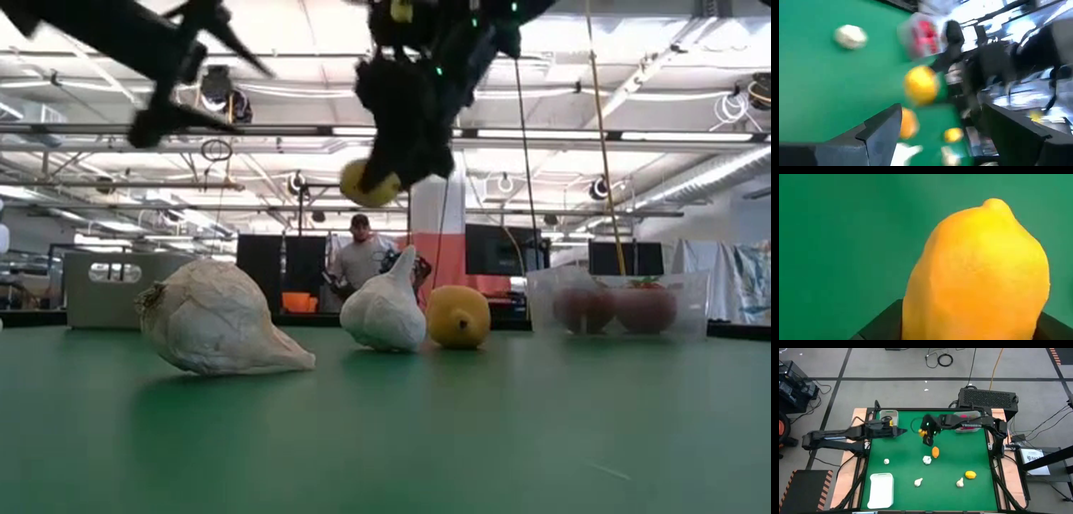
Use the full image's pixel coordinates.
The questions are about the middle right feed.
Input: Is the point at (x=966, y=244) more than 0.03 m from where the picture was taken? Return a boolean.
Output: true
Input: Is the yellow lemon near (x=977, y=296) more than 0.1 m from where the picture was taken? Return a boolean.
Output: false
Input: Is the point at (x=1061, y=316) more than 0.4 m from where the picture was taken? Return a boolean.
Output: false
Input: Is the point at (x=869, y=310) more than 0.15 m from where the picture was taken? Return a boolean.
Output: true
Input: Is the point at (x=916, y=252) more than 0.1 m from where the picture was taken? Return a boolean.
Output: true
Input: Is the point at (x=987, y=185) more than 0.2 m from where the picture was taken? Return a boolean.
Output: true
